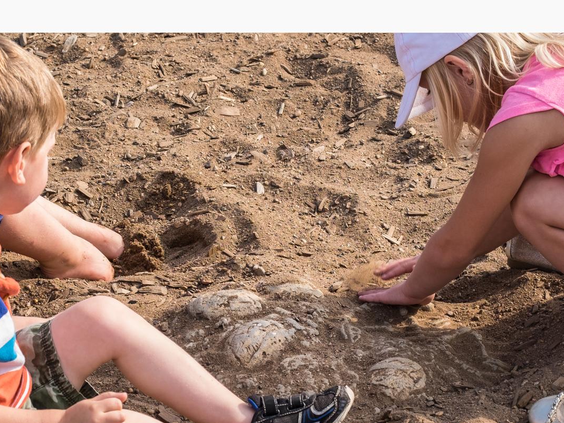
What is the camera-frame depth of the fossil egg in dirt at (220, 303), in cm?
332.6
